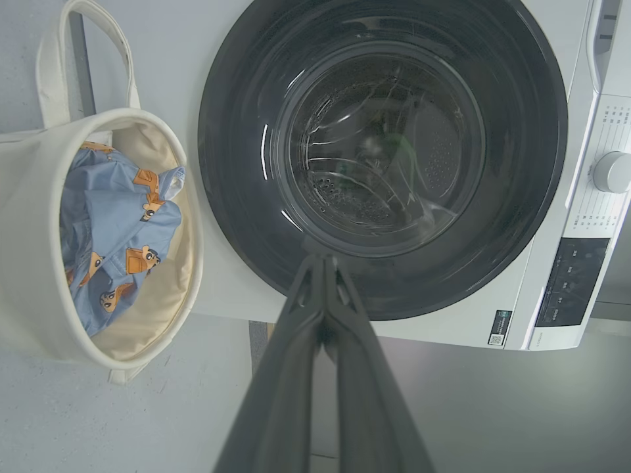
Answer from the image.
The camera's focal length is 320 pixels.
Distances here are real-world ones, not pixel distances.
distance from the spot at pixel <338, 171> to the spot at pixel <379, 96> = 12.8 cm
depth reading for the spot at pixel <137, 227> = 38.7 cm
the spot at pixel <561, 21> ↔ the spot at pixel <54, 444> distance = 98.1 cm
